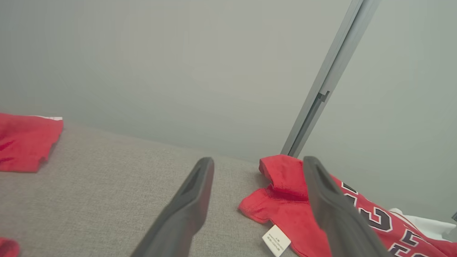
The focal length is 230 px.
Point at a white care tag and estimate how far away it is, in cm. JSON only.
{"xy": [277, 241], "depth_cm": 23.7}
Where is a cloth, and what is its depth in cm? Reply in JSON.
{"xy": [12, 140], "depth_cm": 24.1}
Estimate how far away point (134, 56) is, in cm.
51.8
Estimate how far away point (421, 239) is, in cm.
29.7
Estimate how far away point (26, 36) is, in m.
0.452
